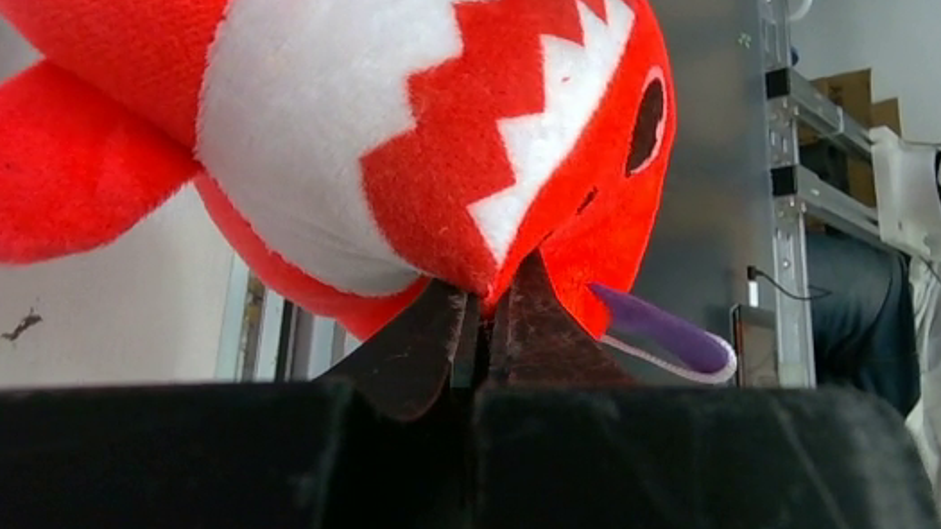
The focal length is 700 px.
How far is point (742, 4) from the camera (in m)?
0.752
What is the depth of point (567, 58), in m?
0.114
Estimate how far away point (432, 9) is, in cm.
10.3
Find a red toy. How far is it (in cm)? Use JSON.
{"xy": [402, 83], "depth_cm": 10.2}
